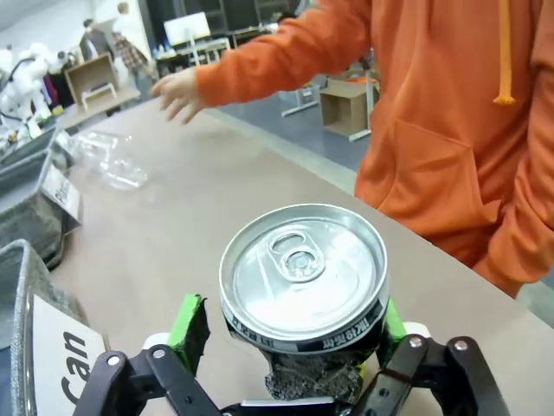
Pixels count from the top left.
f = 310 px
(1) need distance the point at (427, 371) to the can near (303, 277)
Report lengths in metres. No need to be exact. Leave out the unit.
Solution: 0.06
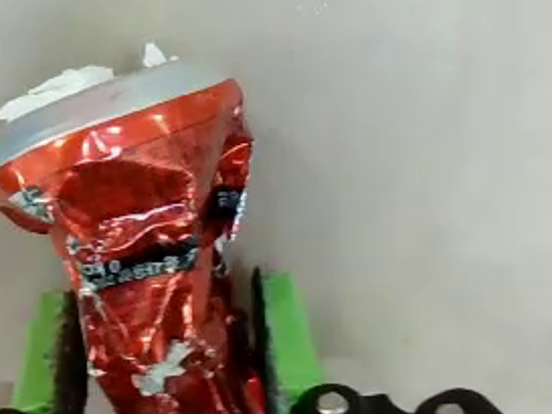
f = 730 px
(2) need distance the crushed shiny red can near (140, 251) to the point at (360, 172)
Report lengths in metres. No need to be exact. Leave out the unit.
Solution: 0.06
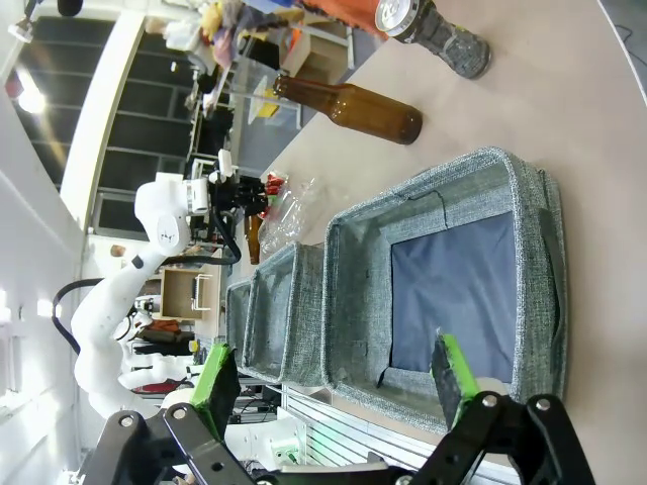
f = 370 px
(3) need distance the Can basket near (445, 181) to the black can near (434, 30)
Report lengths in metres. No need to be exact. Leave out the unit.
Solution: 0.16
